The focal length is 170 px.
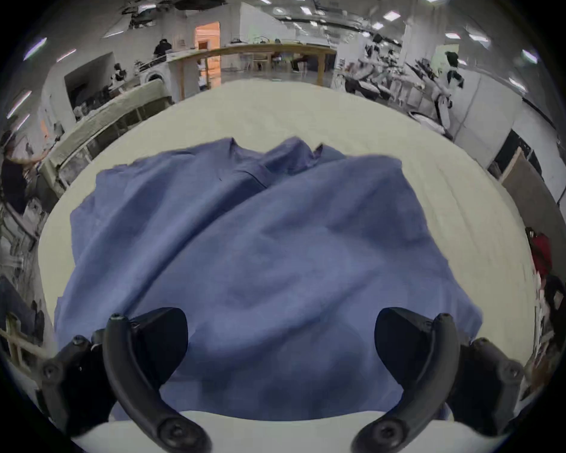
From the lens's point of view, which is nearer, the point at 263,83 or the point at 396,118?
the point at 396,118

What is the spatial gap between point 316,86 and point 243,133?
2.137 ft

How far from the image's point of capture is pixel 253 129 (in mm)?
265

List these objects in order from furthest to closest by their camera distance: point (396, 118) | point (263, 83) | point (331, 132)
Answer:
point (263, 83), point (396, 118), point (331, 132)

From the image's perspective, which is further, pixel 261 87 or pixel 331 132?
pixel 261 87

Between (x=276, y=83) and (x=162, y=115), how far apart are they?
0.49m

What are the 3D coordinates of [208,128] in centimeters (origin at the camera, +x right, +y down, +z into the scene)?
(-14.4, -19.2, 27.7)

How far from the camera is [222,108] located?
35.3cm

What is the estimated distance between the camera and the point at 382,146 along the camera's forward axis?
25.8 centimetres

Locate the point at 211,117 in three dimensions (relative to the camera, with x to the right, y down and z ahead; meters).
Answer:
(-0.162, -0.247, 0.314)

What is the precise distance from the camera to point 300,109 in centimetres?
34.7

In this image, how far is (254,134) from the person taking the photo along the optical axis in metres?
0.26

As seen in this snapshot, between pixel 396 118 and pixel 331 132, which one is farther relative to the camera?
pixel 396 118

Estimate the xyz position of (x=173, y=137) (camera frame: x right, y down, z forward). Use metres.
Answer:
(-0.217, -0.178, 0.264)

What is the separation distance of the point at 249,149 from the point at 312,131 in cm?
12.5

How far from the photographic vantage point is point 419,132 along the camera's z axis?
1.279ft

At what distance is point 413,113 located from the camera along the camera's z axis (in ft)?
4.86

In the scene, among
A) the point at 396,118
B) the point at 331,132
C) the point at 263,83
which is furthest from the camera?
the point at 263,83

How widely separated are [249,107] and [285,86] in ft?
1.19

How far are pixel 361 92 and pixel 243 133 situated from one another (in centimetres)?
354.7

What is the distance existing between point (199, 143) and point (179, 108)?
351 mm

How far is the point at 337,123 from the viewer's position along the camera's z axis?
0.991ft

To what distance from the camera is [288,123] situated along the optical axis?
0.940 feet
